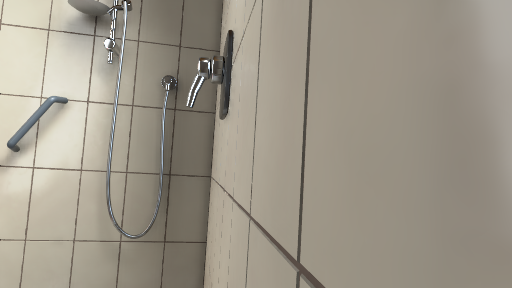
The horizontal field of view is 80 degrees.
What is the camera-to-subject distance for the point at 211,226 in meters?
0.941

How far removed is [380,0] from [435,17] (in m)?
0.029

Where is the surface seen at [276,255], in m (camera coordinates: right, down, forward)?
(0.013, 0.073, 0.200)

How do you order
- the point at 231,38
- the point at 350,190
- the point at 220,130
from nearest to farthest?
1. the point at 350,190
2. the point at 231,38
3. the point at 220,130

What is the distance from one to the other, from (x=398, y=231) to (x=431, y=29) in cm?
5.3

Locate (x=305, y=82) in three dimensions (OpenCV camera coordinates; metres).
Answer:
(0.027, -0.034, 0.168)

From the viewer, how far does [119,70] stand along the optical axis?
1064 millimetres

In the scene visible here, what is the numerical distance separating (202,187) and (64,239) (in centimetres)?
50.8

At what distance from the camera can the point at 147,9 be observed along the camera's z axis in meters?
1.181

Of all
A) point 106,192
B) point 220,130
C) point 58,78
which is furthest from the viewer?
point 58,78

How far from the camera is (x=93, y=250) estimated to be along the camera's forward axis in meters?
1.094

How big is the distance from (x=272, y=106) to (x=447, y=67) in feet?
0.574

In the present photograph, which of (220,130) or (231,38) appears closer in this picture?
(231,38)

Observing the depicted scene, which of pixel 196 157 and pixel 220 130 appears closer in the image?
pixel 220 130

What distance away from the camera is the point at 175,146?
1.169m

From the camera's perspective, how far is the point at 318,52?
151 mm

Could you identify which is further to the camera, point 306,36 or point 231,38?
point 231,38

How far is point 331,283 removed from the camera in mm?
119

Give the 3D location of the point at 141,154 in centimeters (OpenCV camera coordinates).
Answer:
(-42.8, 3.9, 114.5)

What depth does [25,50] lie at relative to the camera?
3.586 ft

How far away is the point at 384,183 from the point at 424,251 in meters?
0.022

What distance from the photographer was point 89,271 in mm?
1088

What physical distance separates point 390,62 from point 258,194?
0.642 feet
